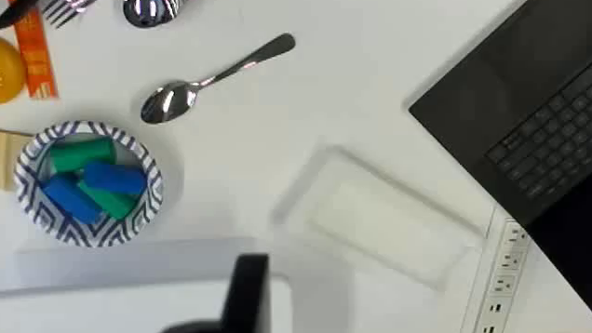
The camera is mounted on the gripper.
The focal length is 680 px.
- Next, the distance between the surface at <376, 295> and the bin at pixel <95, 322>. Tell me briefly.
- 359 mm
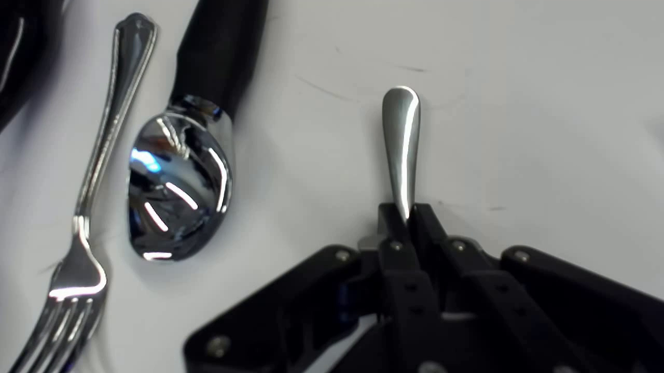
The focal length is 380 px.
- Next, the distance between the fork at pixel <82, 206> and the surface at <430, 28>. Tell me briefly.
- 197 mm
